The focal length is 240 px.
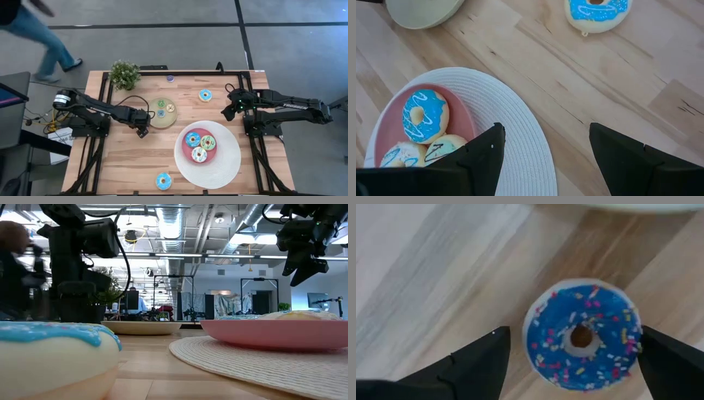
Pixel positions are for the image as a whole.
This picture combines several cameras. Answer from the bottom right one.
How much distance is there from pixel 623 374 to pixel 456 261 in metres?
0.085

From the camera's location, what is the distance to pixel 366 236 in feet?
0.363

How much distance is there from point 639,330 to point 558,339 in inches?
1.23

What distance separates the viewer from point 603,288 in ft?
0.282

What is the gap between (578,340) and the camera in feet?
0.317

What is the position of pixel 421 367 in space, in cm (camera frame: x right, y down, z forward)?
(-5.4, 3.3, 12.3)

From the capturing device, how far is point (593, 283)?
0.090 meters

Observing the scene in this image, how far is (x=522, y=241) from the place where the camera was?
0.102m

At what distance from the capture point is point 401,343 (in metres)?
0.122

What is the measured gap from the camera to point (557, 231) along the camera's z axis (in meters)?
0.099

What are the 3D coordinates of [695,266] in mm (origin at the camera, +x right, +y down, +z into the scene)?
(71, -15, 94)

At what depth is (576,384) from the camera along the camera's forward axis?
0.093 m

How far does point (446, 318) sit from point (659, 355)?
0.304 ft

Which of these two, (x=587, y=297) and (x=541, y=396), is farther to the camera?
(x=541, y=396)

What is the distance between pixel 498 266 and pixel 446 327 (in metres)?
0.039

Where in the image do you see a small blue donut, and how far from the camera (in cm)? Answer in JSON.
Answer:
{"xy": [581, 345], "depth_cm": 9.6}

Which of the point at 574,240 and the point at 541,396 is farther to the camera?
the point at 541,396
